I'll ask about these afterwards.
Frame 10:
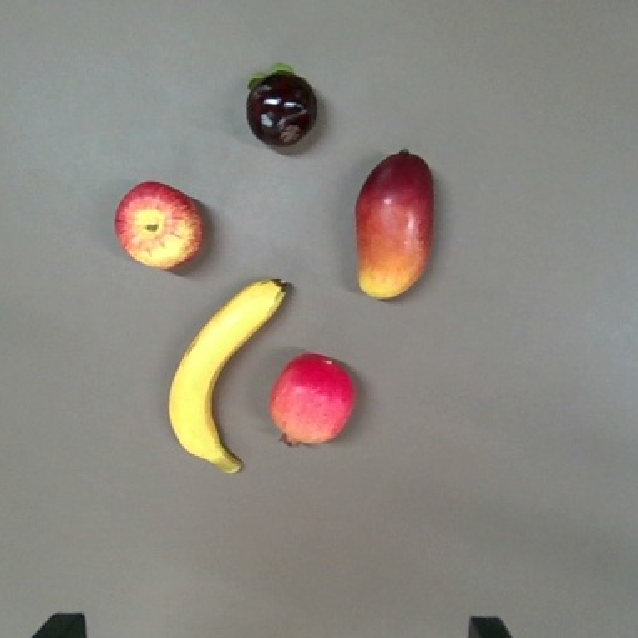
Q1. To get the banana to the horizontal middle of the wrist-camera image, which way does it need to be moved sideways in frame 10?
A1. right

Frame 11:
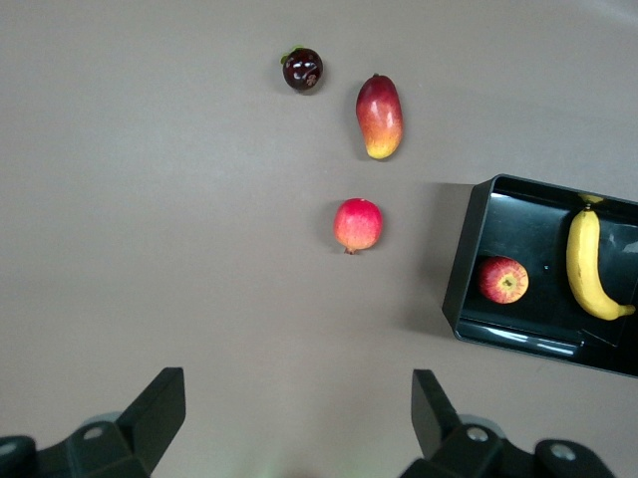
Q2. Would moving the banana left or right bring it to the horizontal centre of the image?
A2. left

